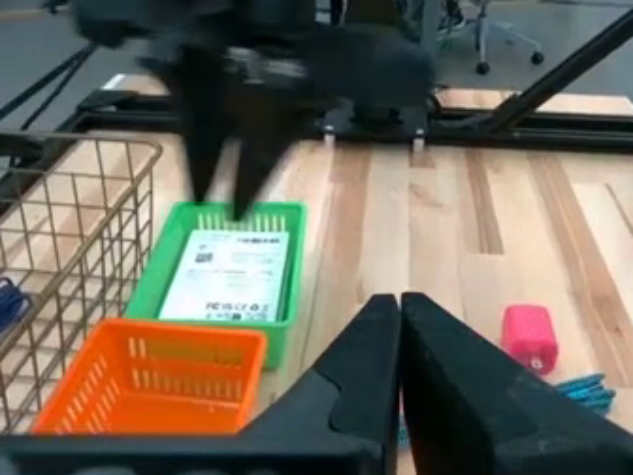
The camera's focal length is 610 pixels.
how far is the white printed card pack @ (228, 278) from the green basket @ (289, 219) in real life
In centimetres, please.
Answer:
8.1cm
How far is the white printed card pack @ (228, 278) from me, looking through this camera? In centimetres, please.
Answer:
47.5cm
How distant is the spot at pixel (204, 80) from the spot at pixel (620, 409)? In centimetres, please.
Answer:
34.6cm
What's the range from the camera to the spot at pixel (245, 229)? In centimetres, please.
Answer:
53.1cm
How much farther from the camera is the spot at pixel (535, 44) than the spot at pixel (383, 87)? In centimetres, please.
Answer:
311.9cm
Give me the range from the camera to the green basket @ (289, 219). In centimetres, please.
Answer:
52.5cm
